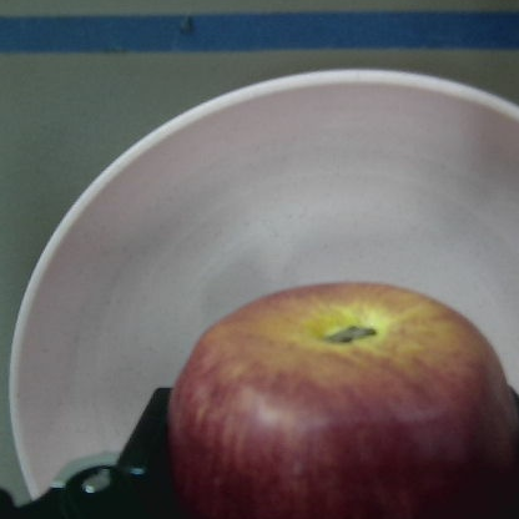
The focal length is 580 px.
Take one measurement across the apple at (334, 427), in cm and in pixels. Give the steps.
Actual size ≈ 7.5 cm
Edges: (169, 427), (518, 427)
Apparent size = 518 − 169 = 349 px
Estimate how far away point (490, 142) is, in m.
0.15
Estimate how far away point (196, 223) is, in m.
0.17
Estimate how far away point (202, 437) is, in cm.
11.7
